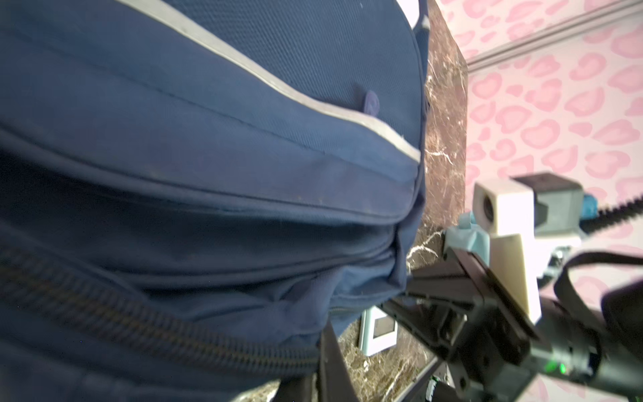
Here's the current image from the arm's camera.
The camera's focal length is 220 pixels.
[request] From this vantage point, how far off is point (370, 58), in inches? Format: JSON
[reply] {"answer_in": 5.6}
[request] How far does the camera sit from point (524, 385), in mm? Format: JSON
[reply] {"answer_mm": 143}
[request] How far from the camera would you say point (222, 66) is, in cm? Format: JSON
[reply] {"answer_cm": 7.8}
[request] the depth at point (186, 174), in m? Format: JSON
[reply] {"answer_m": 0.069}
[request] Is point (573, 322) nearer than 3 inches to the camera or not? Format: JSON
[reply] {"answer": false}
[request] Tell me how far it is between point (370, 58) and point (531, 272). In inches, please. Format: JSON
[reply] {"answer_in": 6.4}
